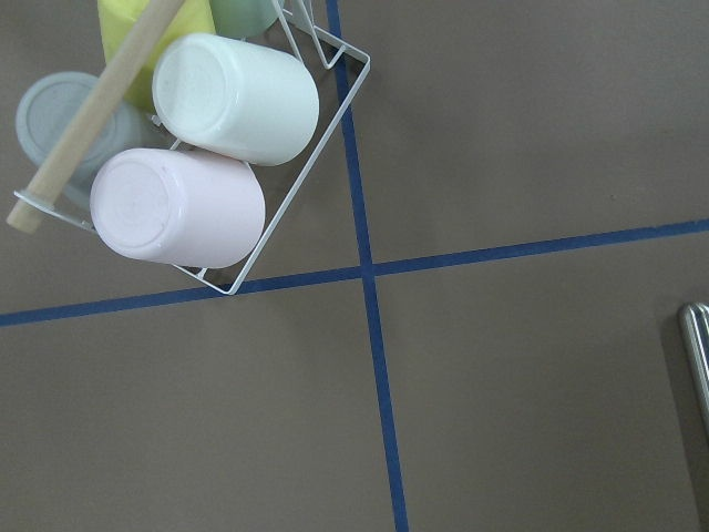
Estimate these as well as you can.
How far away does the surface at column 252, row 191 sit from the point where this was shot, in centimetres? roughly 32.0 centimetres
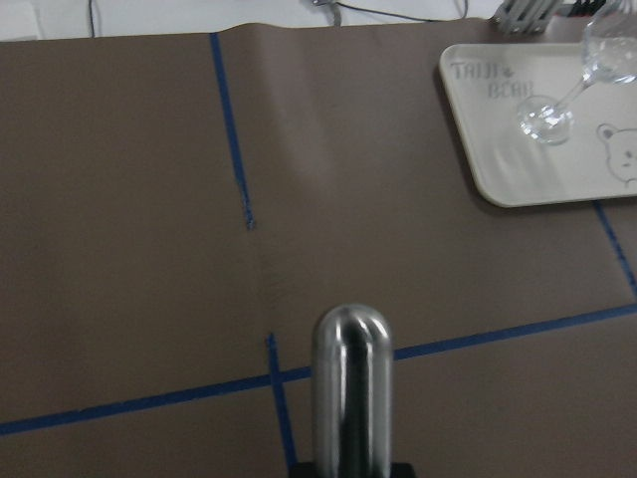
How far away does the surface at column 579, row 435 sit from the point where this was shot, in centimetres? roughly 43.9 centimetres
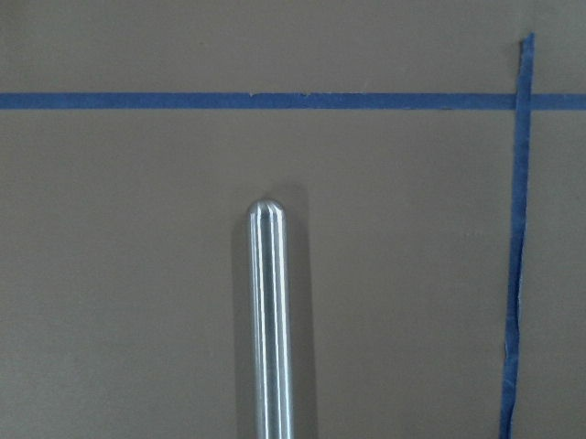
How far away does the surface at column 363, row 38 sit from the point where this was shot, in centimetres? roughly 25.5 centimetres
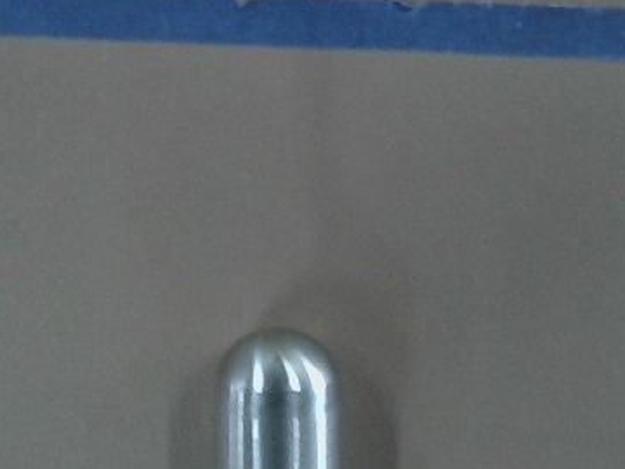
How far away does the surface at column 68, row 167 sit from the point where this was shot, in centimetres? roughly 16.2 centimetres
